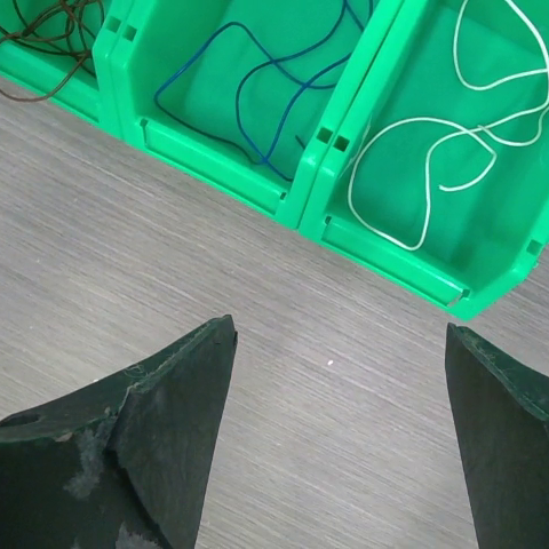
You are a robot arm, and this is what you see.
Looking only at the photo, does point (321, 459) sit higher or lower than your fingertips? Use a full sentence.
Point (321, 459) is lower in the photo.

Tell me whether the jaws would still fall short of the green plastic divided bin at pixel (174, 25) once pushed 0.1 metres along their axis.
yes

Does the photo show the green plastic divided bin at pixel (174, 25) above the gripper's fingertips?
Yes.

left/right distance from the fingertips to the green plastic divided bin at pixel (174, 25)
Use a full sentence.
The side-to-side move that centers the gripper on the green plastic divided bin at pixel (174, 25) is 9.5 centimetres to the left.

